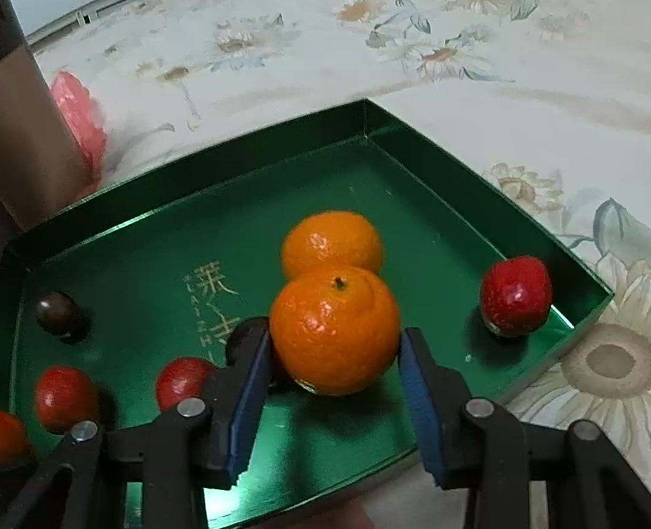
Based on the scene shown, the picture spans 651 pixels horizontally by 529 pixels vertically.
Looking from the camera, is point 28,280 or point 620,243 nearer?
point 620,243

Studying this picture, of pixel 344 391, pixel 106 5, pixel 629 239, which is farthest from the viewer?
pixel 106 5

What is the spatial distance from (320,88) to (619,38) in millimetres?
376

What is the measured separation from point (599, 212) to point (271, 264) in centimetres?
19.8

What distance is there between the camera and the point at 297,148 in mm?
261

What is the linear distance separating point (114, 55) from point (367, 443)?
2.544 feet

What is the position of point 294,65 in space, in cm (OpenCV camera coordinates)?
(-3.6, -21.8, 36.6)

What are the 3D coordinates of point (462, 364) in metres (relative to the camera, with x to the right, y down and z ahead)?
(0.059, 0.044, 0.149)

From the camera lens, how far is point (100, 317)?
0.184 m

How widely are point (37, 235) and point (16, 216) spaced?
1.69 inches

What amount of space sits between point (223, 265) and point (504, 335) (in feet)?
0.486

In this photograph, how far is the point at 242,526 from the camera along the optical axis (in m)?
0.089

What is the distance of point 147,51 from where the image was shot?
51.9 centimetres

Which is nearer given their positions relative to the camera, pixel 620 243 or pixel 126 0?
pixel 620 243

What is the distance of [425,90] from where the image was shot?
29.7cm

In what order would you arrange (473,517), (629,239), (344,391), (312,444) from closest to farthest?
(473,517) → (344,391) → (312,444) → (629,239)

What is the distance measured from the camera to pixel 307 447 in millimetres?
133

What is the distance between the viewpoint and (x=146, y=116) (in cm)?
33.4

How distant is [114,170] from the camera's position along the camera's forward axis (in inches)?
11.18

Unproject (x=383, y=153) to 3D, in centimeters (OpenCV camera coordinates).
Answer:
(4.2, -8.0, 25.8)

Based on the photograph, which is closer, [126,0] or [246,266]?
[246,266]

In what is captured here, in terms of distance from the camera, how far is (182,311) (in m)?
0.182

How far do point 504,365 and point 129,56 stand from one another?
28.06 inches
